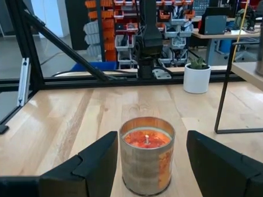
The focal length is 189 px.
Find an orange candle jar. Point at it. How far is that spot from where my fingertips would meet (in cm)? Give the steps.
Where the fingertips would meet: pixel (152, 138), depth ≈ 10.9 cm
Orange candle jar: pixel (146, 154), depth ≈ 22.6 cm
Ahead = object depth - fingertip depth = 22.6 - 10.9 = 11.7 cm
Right of the fingertips ≈ 0.5 cm
Down from the fingertips ≈ 4.0 cm
Distance = √(ahead² + right² + down²) = √(11.7² + 0.5² + 4.0²) = 12.4 cm
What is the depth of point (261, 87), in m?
0.245
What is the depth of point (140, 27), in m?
0.553
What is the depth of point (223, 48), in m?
3.585
